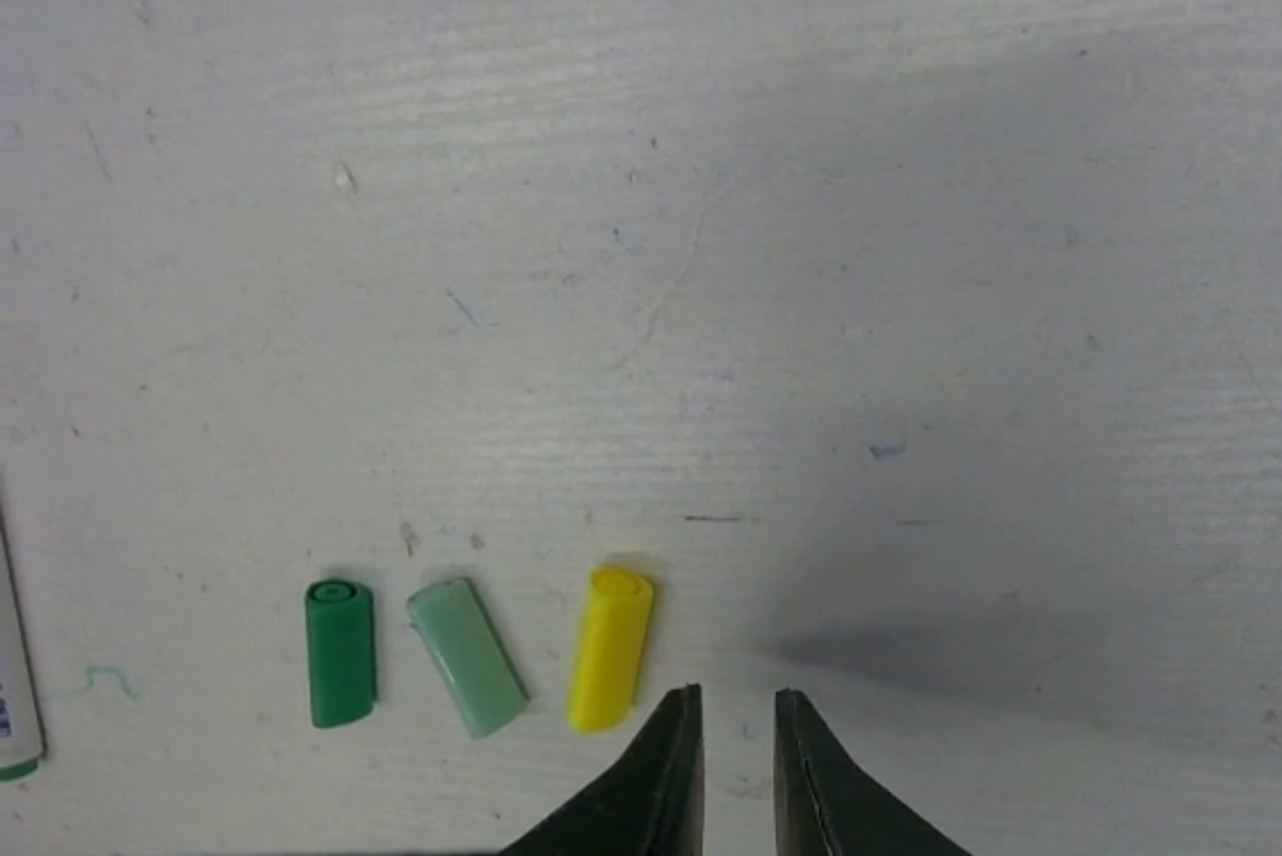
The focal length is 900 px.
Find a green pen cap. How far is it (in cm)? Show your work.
Location: (448, 615)
Opposite edges: (432, 586), (503, 724)
Span in the image = √((503 − 432)² + (724 − 586)²) = 155 px
True span ≈ 3.1 cm
Depth = focal length × true span / span in the image = 900 × 3.1 / 155 = 18.0 cm
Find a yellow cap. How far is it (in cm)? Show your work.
Location: (621, 596)
Opposite edges: (581, 646), (639, 657)
Span in the image = √((639 − 581)² + (657 − 646)²) = 59 px
True span ≈ 1.1 cm
Depth = focal length × true span / span in the image = 900 × 1.1 / 59 = 16.8 cm
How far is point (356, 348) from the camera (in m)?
0.160
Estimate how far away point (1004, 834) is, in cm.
16.6
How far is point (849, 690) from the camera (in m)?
0.162
